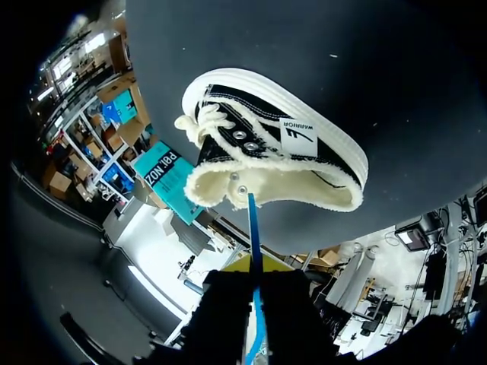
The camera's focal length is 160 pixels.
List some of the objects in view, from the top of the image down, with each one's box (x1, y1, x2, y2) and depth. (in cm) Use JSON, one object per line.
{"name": "black and white shoe", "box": [175, 68, 368, 211], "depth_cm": 13.0}
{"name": "cardboard box", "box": [129, 82, 151, 125], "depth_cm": 104.3}
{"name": "teal box", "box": [135, 141, 203, 224], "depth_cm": 47.0}

